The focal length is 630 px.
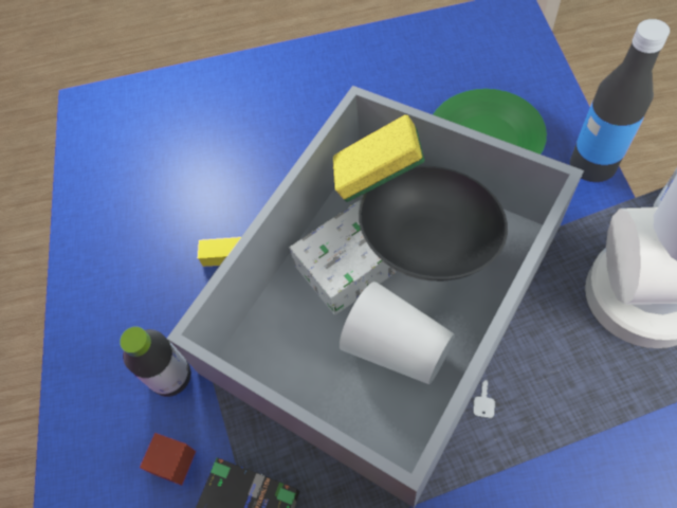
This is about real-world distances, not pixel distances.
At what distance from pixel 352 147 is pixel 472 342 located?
277 millimetres

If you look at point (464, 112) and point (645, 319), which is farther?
point (464, 112)

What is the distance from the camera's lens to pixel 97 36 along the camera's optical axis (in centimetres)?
227.0

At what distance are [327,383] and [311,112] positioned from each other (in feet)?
1.399

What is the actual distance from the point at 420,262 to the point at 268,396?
23.9cm

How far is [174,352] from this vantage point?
2.351ft

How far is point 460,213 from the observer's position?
0.781 metres

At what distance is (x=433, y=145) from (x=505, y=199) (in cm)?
11.7

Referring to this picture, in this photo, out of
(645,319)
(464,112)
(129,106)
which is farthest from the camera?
(129,106)

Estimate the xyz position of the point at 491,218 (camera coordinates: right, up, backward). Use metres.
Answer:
(0.179, 0.042, -0.754)

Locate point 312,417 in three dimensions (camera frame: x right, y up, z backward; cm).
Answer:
(-2.6, -16.1, -61.9)

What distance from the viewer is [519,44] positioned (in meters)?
0.989

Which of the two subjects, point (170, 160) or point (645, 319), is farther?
point (170, 160)

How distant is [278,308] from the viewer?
2.646 feet

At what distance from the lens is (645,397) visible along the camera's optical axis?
720 mm

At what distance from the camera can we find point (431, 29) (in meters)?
1.023

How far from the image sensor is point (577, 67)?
1.993m
